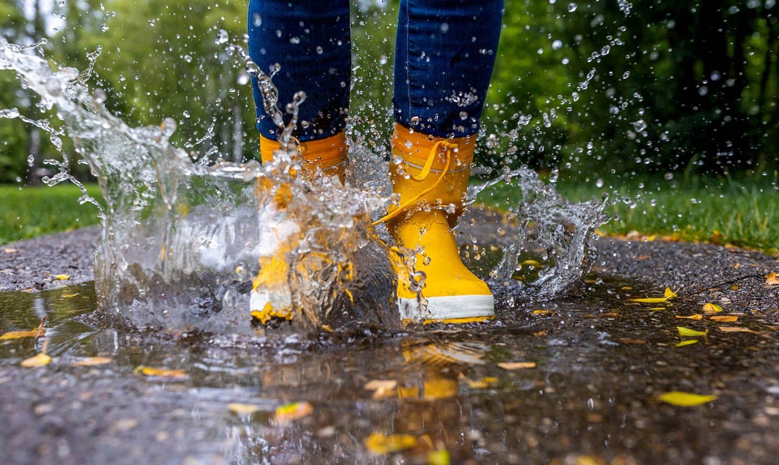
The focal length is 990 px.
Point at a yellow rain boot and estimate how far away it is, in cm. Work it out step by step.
Location: (432, 230)
Opposite edges: (420, 133), (446, 322)
Size in the image = sqrt((446 - 420)**2 + (322 - 133)**2) = 191 px
True size ~ 21.2 cm
Distance = focal length * true size / size in the image = 990 * 21.2 / 191 = 109.9 cm
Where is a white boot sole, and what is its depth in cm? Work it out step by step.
Location: (448, 308)
Opposite edges: (398, 310), (494, 306)
Size in the image = sqrt((494 - 398)**2 + (310 - 306)**2) = 96 px
True size ~ 10.0 cm
Distance = focal length * true size / size in the image = 990 * 10.0 / 96 = 103.1 cm
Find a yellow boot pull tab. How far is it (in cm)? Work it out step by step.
Location: (424, 176)
Opposite edges: (375, 225), (453, 142)
Size in the image = sqrt((453 - 375)**2 + (225 - 142)**2) = 114 px
True size ~ 12.6 cm
Distance = focal length * true size / size in the image = 990 * 12.6 / 114 = 109.4 cm
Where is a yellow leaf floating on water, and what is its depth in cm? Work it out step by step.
Location: (686, 399)
Opposite edges: (658, 397), (716, 398)
Size in the image = sqrt((716 - 658)**2 + (398 - 397)**2) = 58 px
True size ~ 4.6 cm
Distance = focal length * true size / size in the image = 990 * 4.6 / 58 = 78.5 cm
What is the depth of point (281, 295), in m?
0.968
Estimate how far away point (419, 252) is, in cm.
109.6
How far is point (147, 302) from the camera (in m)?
1.037
